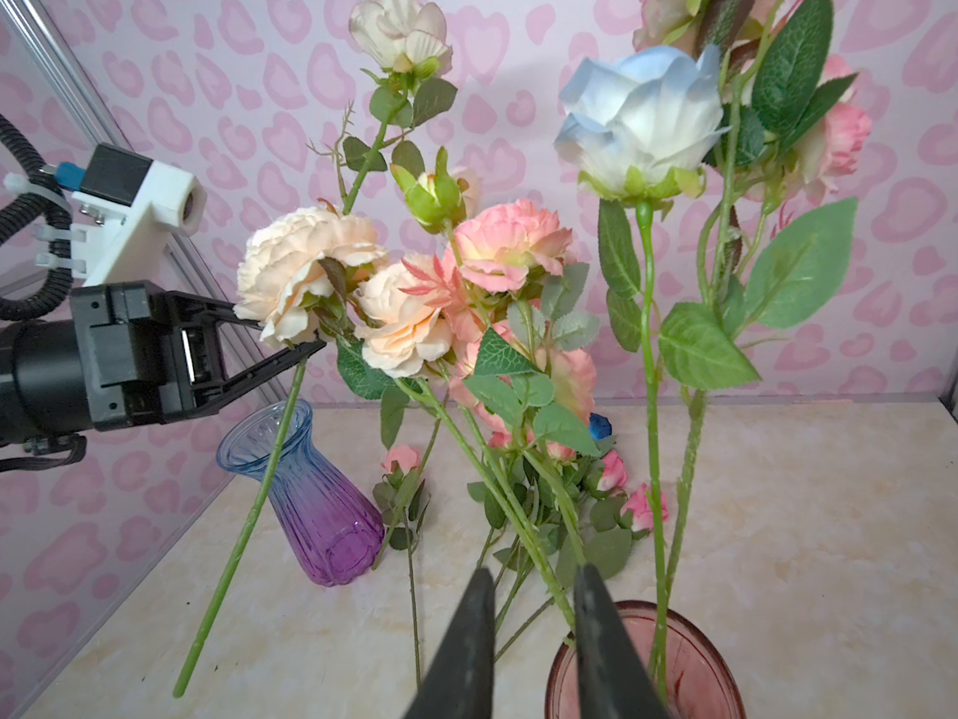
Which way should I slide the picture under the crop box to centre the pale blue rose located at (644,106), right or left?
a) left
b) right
a)
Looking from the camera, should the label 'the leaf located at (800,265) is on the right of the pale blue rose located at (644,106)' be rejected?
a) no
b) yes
a)
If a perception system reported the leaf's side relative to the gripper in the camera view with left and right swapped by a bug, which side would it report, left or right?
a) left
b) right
a)
